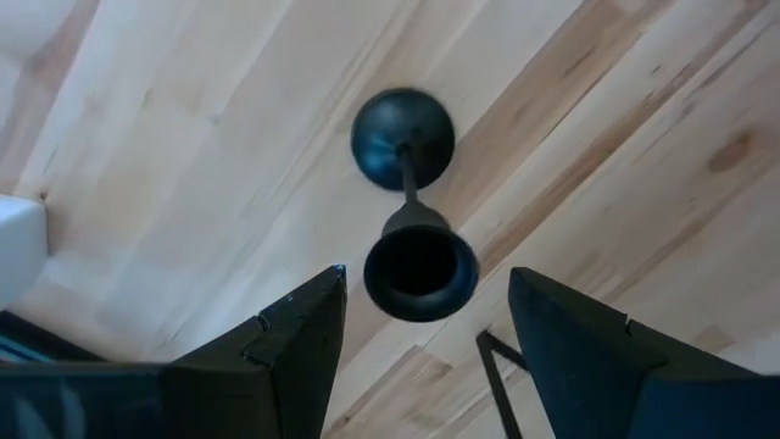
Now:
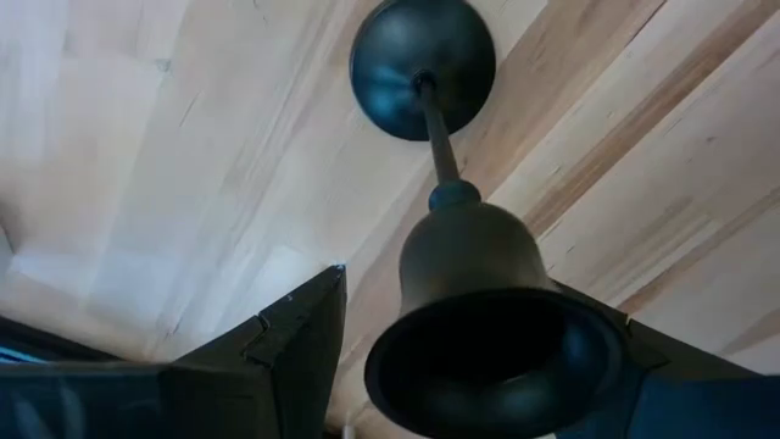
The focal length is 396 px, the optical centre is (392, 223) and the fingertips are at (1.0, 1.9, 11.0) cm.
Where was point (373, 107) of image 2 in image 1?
[366, 165]
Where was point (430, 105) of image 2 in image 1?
[407, 165]
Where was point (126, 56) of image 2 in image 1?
[186, 112]
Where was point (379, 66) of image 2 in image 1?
[373, 136]
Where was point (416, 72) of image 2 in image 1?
[399, 142]
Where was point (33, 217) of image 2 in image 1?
[76, 227]
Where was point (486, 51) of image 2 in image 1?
[448, 132]
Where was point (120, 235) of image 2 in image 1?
[144, 250]
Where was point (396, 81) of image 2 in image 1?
[384, 147]
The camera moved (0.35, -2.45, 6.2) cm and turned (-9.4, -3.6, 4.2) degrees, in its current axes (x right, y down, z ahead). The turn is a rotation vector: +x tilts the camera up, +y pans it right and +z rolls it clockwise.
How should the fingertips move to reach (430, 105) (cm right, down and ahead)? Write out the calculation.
Same point in image 1: (407, 165)
Lens distortion: small
With the camera's turn undone = (407, 165) rotated by (9.4, 3.6, -4.2) degrees = (426, 94)
Disparity in y = 94 - 105 = -11 px
Pixels from centre = 94 - 223 = -129 px
Depth = (focal length · move down - pixels from centre · move ahead) / disparity = (396 · (-2.45) - (-129) · 6.2) / (-11) = (-970.2 - (-799.8)) / (-11) = -170.4 / (-11) = 15.5 cm
Right of the camera = (x - centre x) · depth / focal length = (430 - 392) · 15.5 / 396 = 1.5 cm
Down from the camera = (y - centre y) · depth / focal length = (105 - 223) · 15.5 / 396 = -4.6 cm
Offset = (right, down, depth) - fingertips = (1.5, -4.6, 15.5) - (1.0, 1.9, 11.0) = (0.5, -6.5, 4.5) cm
Would the fingertips close on that exact spot? no
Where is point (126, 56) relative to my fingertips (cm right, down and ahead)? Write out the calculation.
Same point in image 1: (186, 112)
Lens distortion: small
With the camera's turn undone = (186, 112) rotated by (9.4, 3.6, -4.2) degrees = (196, 58)
Disparity in x = 196 - 126 = 70 px
Pixels from centre = 196 - 392 = -196 px
Depth = (focal length · move right - pixels from centre · move ahead) / disparity = (396 · 0.35 - (-196) · 6.2) / 70 = (138.6 - (-1215.2)) / 70 = 1353.8 / 70 = 19.3 cm
Right of the camera ≈ -13.1 cm
Down from the camera ≈ -8.3 cm
Offset = (right, down, depth) - fingertips = (-13.1, -8.3, 19.3) - (1.0, 1.9, 11.0) = (-14.1, -10.2, 8.3) cm
Would the fingertips close on that exact spot? no
